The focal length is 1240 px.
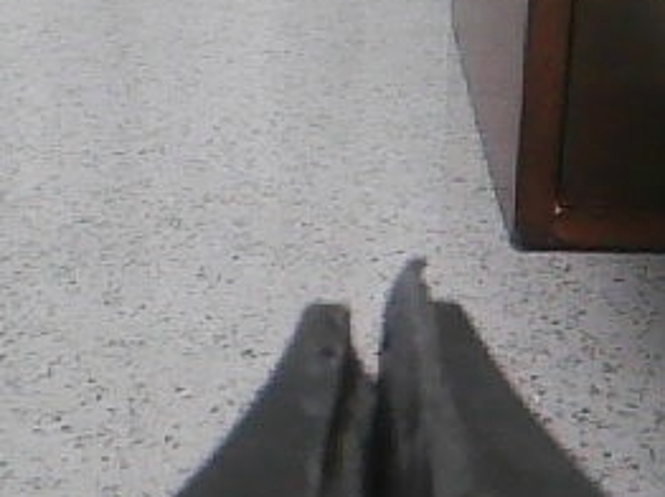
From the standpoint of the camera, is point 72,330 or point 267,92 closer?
point 72,330

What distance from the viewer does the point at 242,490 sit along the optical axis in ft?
0.273

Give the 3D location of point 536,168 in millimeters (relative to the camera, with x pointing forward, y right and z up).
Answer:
(359, 59, 23)

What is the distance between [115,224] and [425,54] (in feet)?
0.677

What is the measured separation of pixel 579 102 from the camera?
34.9 cm

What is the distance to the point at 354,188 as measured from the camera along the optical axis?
0.413 metres

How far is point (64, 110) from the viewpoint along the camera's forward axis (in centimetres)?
47.9

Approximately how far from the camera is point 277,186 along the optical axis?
413 millimetres

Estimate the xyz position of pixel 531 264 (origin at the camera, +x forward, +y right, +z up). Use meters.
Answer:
(0.362, 0.058, -0.005)

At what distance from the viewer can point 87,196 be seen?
40.6 centimetres

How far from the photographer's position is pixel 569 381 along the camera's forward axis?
0.308 meters

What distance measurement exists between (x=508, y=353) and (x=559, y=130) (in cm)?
7.3

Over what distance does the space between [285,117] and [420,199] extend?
8.8 centimetres

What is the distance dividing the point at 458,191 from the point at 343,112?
84mm

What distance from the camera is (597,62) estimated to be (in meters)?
0.343

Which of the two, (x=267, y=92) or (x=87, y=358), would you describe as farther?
(x=267, y=92)

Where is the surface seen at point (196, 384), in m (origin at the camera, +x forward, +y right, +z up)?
(0.308, -0.033, -0.032)

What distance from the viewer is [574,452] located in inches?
11.08

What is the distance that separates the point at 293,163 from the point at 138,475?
175mm

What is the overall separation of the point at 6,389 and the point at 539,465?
239 mm
